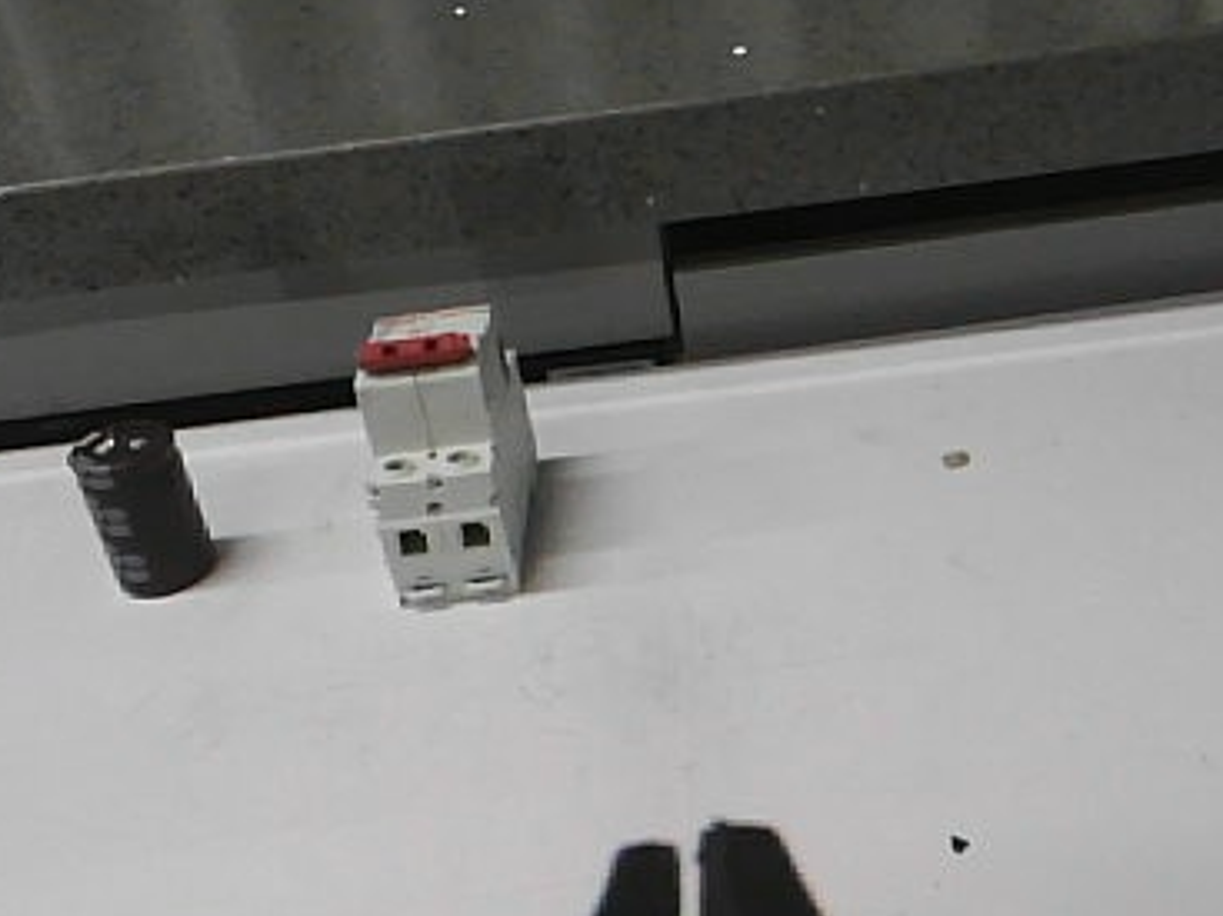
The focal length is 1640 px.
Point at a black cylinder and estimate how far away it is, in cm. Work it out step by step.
Location: (124, 467)
Opposite edges: (111, 424), (177, 591)
Apparent span = sqrt((177 - 111)**2 + (591 - 424)**2) = 180 px
Actual span ~ 5.2 cm
Distance = focal length * actual span / apparent span = 1640 * 5.2 / 180 = 47.4 cm
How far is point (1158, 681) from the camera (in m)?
0.391
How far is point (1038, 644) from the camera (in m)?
0.409
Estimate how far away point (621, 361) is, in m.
0.580
